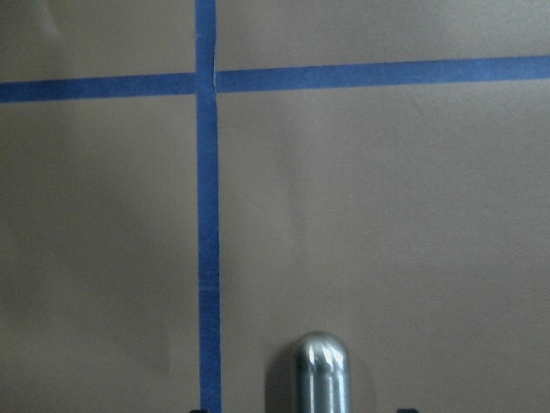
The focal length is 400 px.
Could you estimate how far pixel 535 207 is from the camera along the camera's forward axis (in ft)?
0.540

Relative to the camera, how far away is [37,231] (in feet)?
0.616

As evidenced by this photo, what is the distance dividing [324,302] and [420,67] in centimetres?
10.8

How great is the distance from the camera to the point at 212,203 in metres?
0.179

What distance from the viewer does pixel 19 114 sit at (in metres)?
0.189

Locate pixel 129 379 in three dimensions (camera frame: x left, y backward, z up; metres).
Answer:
(0.067, -0.183, -0.078)

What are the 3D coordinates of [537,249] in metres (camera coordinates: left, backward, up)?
(-0.108, -0.165, -0.017)

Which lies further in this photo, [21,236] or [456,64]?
[21,236]

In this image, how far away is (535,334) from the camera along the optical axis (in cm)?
16.5

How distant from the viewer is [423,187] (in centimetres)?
16.9

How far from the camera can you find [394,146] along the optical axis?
0.560 feet

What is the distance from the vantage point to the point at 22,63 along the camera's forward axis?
0.189m

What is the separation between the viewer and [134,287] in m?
0.183

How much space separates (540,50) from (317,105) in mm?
94

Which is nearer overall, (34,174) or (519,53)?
(519,53)

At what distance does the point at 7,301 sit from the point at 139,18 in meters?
0.147

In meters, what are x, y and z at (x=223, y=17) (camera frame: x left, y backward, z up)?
(0.023, -0.178, 0.085)

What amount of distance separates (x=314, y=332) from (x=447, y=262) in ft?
0.209

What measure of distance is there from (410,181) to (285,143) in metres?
0.056

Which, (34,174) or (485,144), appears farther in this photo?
(34,174)

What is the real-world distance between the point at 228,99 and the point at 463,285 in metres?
0.129
